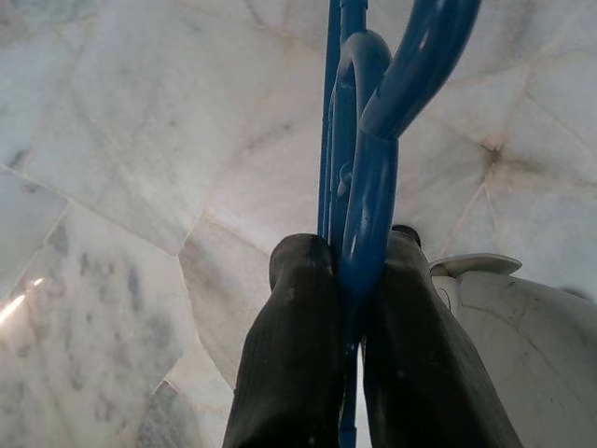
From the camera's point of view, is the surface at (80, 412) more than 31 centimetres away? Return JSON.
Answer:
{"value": true}
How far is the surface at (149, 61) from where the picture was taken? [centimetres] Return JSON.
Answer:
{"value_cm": 63.6}
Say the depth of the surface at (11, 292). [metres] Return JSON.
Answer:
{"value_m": 0.687}
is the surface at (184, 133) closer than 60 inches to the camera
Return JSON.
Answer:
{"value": true}
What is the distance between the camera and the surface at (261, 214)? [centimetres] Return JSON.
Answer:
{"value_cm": 64.6}
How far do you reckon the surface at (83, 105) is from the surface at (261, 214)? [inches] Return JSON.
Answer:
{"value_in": 14.4}
